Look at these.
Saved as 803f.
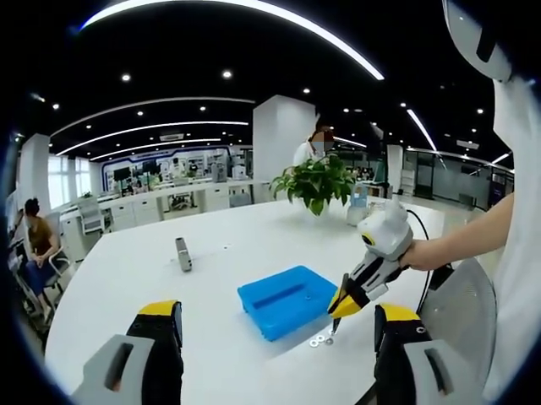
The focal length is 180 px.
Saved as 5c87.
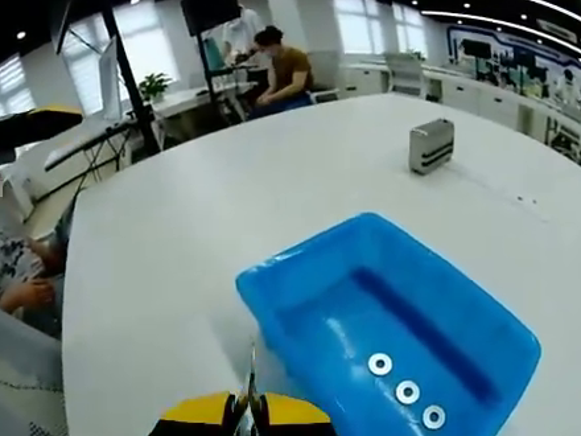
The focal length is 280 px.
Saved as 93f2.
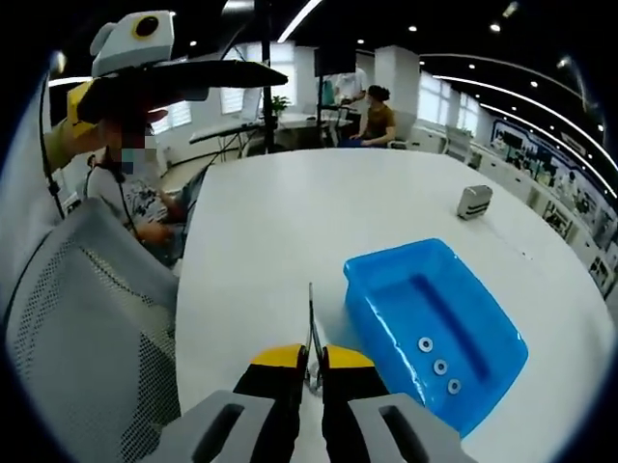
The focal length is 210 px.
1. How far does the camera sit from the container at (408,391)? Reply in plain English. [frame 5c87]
About 13.9 centimetres from the camera.
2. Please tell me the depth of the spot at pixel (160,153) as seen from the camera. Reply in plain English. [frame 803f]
Roughly 440.1 centimetres from the viewpoint.
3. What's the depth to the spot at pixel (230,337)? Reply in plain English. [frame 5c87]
That's 18.9 centimetres.
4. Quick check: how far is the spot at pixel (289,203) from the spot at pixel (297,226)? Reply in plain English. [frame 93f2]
About 7.6 centimetres apart.
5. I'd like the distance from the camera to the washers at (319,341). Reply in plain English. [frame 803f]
25.0 centimetres from the camera.
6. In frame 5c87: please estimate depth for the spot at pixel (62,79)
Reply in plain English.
250.6 centimetres, roughly.
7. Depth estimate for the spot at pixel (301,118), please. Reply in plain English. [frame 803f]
Around 301.1 centimetres.
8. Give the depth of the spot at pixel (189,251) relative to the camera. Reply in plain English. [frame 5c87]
28.4 centimetres from the camera.
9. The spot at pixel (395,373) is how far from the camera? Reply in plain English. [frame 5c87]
Looks like 15.2 centimetres.
